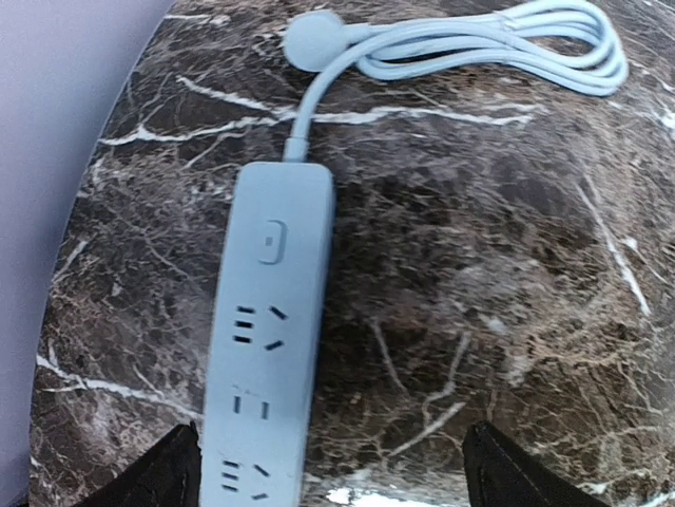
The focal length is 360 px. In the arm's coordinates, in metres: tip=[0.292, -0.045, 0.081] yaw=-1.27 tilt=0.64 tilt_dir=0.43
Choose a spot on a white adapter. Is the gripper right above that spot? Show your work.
White adapter: pixel (277, 243)
Going straight down, the gripper lands at: (350, 401)
Error right in the image ≈ -0.027 m
Error up in the image ≈ 0.070 m
Image right, in the arm's axes = (cos(yaw), sin(yaw)) = (cos(-1.27), sin(-1.27)) = (0.296, -0.955)
Image up, in the arm's axes = (-sin(yaw), cos(yaw)) = (0.955, 0.296)
Move = error right × image right + error up × image up = -0.027 × (0.296, -0.955) + 0.070 × (0.955, 0.296) = (0.059, 0.047) m
Target = tip + move = (0.292, -0.045) + (0.059, 0.047) = (0.351, 0.002) m
Distance to move = √(0.059² + 0.047²) = 0.075 m
Lined up (within 0.02 m)? 0.075 ≥ 0.02, so no
